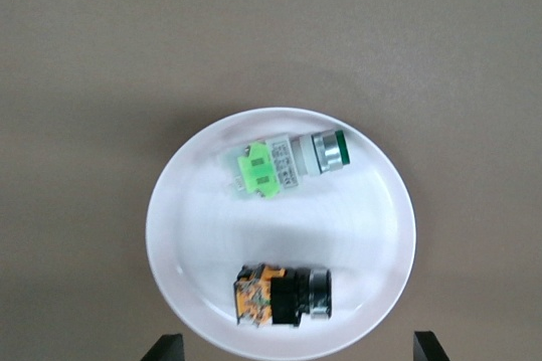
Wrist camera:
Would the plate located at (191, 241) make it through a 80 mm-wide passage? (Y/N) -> N.
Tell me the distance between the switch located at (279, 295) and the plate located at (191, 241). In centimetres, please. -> Around 7.6 cm.
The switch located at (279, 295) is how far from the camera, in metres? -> The switch located at (279, 295) sits about 0.263 m away.
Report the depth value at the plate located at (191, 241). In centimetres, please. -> Its depth is about 28.2 cm.
